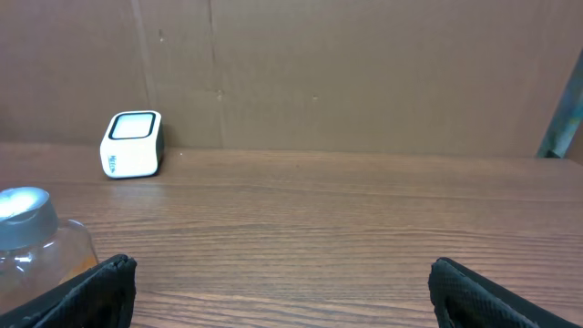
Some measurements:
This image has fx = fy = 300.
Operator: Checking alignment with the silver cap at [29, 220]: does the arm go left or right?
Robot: From what I can see, left.
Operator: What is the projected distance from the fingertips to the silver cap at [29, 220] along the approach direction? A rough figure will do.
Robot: Roughly 6 centimetres.
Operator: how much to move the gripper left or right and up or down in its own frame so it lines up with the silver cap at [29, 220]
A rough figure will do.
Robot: Shift 15 centimetres left and 3 centimetres down.
